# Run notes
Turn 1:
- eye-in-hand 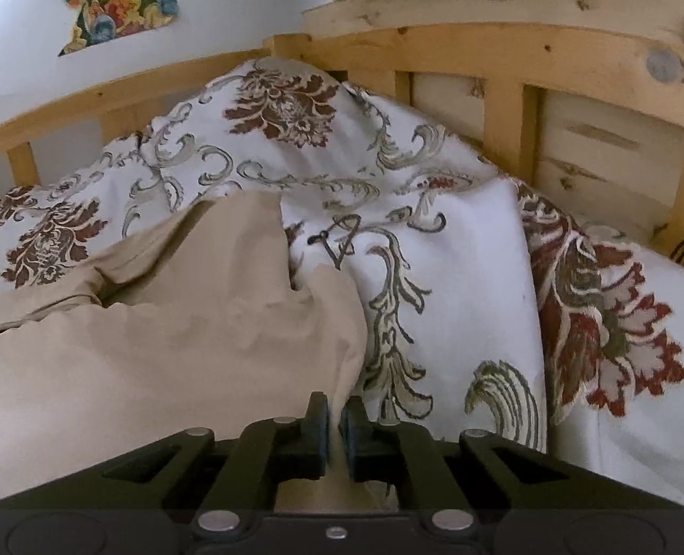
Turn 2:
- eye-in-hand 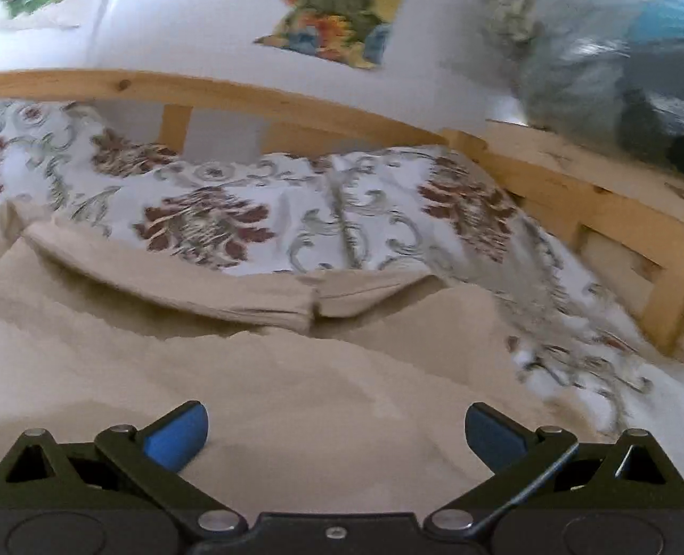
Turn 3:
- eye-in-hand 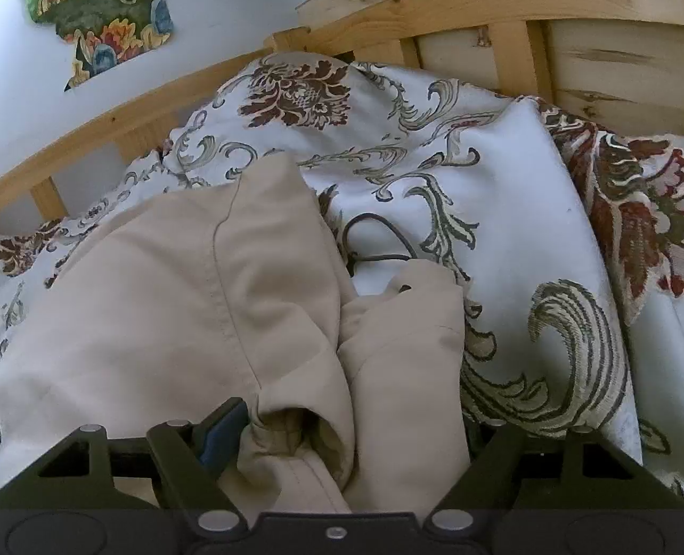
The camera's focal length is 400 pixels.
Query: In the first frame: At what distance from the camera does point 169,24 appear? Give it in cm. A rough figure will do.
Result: Looking through the camera, point 169,24 is about 60 centimeters away.
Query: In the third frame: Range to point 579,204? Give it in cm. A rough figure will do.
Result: Point 579,204 is at a depth of 13 centimeters.
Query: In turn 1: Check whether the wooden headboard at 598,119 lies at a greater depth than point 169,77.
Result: Nope.
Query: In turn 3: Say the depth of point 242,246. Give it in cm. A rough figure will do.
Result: Point 242,246 sits 17 centimeters from the camera.
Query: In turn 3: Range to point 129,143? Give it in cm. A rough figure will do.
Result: Looking through the camera, point 129,143 is about 62 centimeters away.
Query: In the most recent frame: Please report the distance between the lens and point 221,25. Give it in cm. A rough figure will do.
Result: Seen from the camera, point 221,25 lies at a depth of 65 centimeters.
